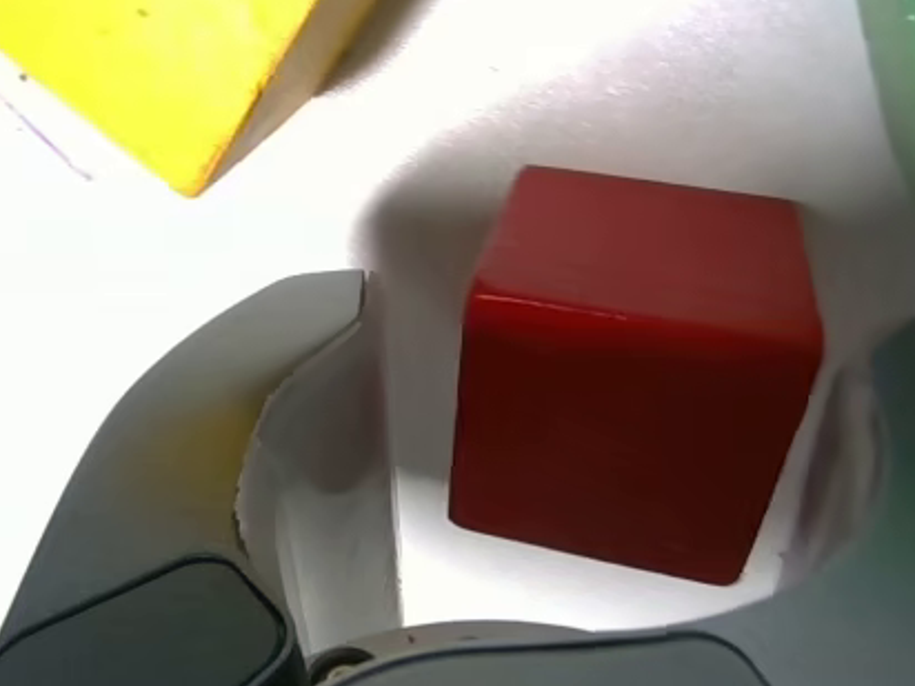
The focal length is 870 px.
teleop here, will the red cube fit between the pads at 8 centimetres open? Write 1 for yes and 0 for no.
1
